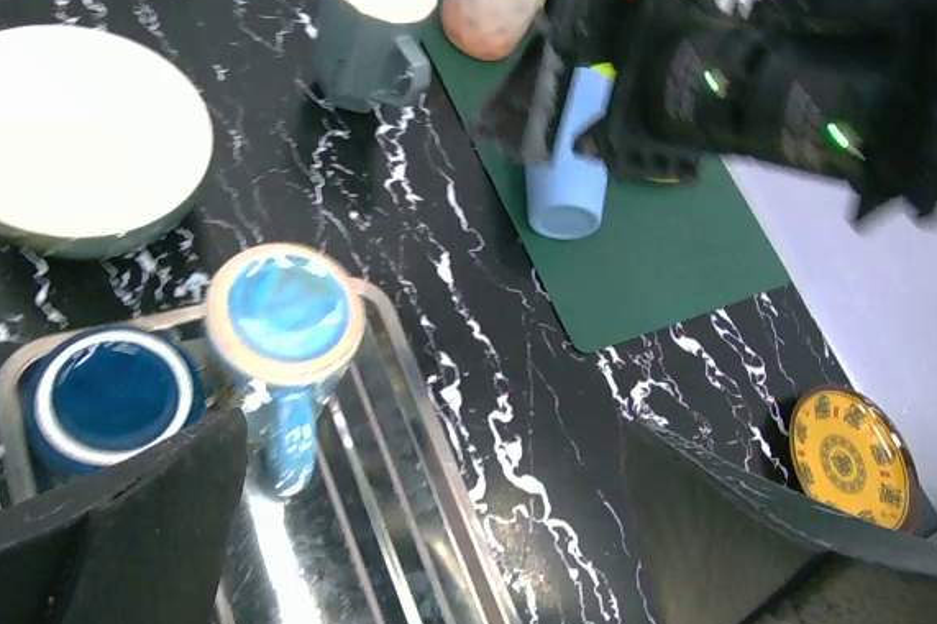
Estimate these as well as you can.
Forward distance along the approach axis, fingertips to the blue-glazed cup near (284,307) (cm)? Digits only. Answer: 15.3
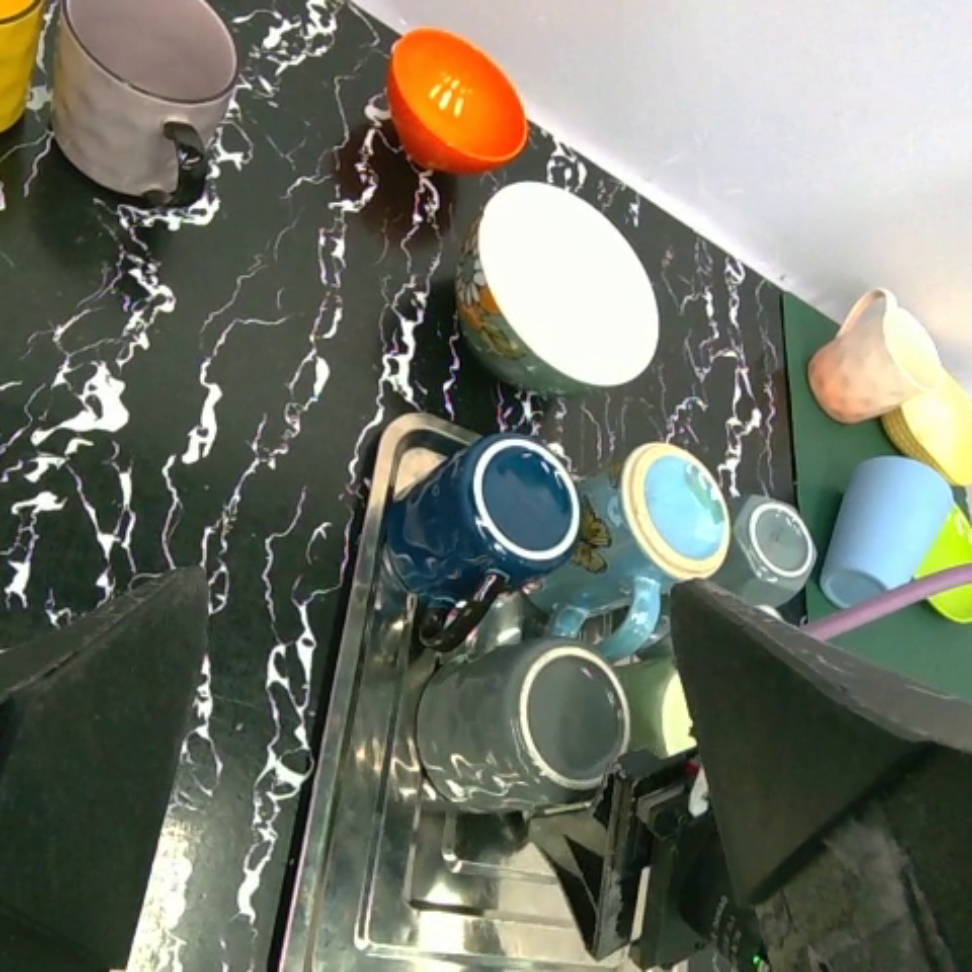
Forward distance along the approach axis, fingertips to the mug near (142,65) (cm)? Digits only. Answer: 34.6
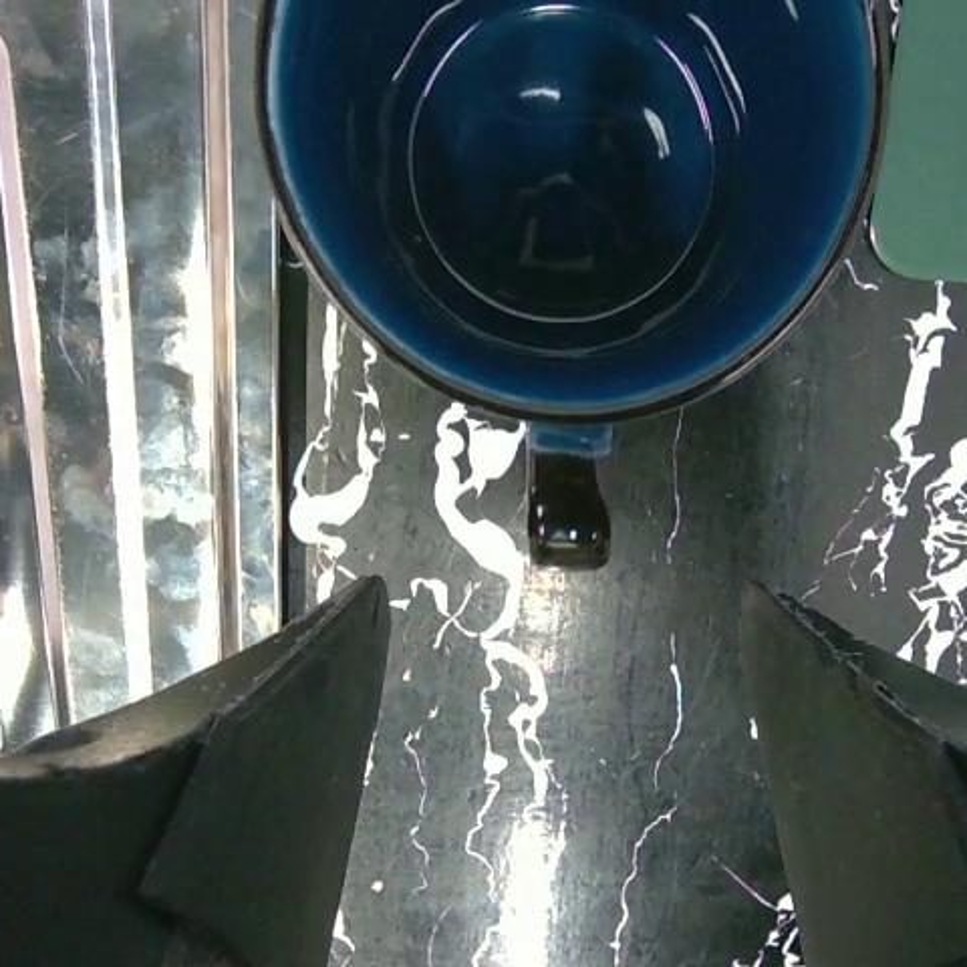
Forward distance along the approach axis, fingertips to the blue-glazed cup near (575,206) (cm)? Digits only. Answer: 9.5
